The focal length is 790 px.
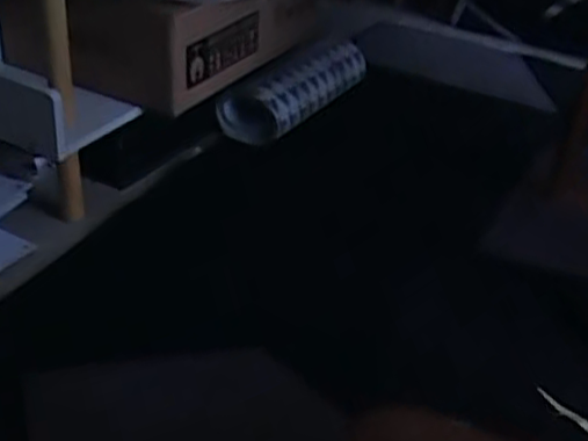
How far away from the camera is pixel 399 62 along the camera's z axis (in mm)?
1430

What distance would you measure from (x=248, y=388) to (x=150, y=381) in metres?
0.109

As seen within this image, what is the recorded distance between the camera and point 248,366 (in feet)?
2.805

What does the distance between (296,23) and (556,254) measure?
0.471 m

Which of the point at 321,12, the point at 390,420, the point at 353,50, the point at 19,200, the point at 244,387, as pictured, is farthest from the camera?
the point at 353,50

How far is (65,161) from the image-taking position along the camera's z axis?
912mm

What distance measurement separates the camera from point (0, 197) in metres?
0.969

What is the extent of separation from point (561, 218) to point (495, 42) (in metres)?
0.603

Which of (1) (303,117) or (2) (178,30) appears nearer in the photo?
(2) (178,30)

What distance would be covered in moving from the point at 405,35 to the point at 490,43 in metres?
0.183

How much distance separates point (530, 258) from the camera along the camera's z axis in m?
1.044

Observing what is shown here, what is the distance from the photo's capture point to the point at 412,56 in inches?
57.36

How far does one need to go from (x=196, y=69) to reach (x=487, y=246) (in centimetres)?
44.2

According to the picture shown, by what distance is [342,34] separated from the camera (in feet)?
4.458

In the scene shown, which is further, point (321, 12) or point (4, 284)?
point (321, 12)

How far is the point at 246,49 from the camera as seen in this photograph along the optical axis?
101.7 cm

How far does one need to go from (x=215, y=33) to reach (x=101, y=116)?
16.7cm

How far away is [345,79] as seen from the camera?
1.283 meters

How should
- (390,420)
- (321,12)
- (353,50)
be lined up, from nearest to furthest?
(390,420), (321,12), (353,50)

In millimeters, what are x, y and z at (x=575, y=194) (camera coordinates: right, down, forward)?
(396, -37, 1110)

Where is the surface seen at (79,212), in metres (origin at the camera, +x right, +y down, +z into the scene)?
(-0.278, -0.010, 1.020)

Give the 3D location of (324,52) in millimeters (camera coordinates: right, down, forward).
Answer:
(50, -279, 1314)

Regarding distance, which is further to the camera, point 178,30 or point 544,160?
point 544,160
